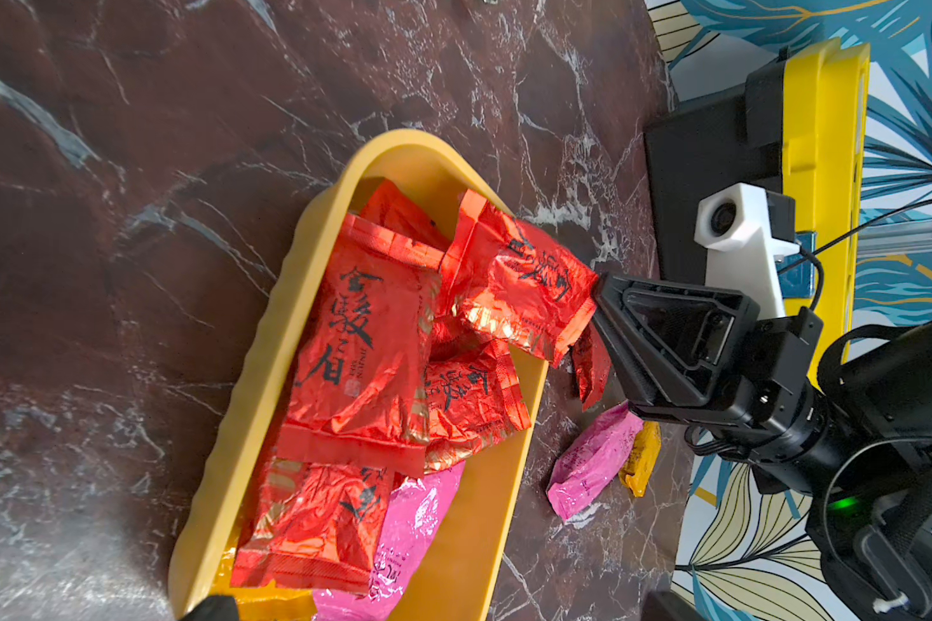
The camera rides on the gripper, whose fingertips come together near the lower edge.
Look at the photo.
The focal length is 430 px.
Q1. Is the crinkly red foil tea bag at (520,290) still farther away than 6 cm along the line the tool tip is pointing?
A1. Yes

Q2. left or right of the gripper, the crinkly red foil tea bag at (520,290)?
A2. Right, as far as I can tell.

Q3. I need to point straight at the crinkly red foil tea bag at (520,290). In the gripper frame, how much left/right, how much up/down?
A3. You'd move 4.3 cm right and 2.3 cm up.

